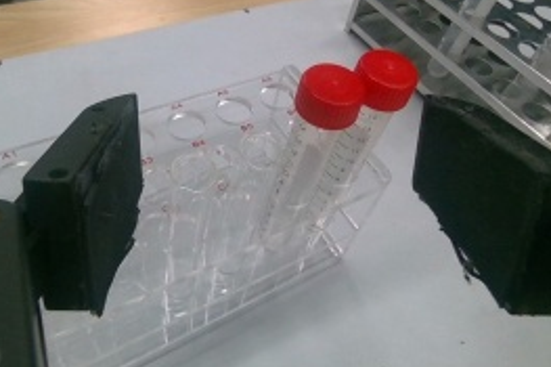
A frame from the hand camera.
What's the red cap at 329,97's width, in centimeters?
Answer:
Approximately 2.0cm
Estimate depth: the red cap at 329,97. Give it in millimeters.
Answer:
Approximately 139mm
